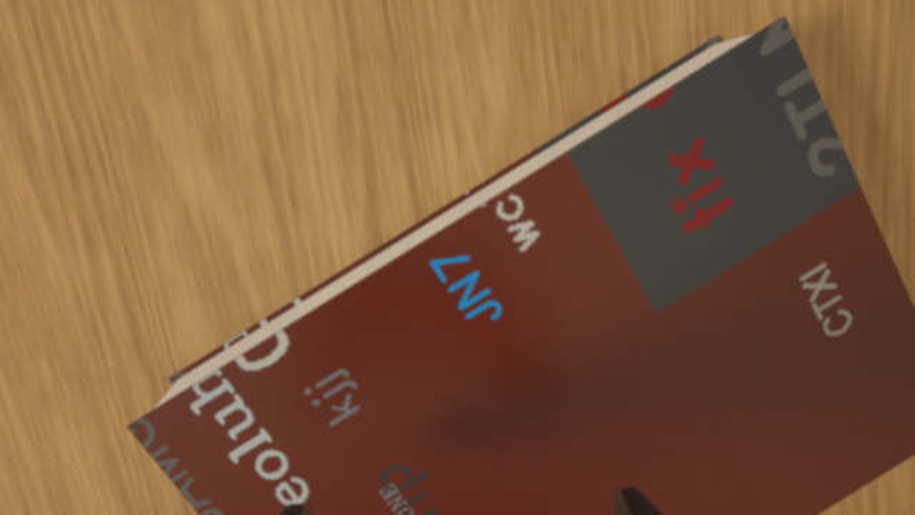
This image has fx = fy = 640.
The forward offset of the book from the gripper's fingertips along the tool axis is 0.031 metres.
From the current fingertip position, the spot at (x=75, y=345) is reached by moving 0.099 metres to the left, 0.019 metres up and 0.048 metres forward.
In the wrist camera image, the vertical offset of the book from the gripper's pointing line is 0.027 metres up.
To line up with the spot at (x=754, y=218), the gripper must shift right.
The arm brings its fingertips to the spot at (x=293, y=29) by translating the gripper 0.040 metres to the left, 0.098 metres up and 0.051 metres forward.
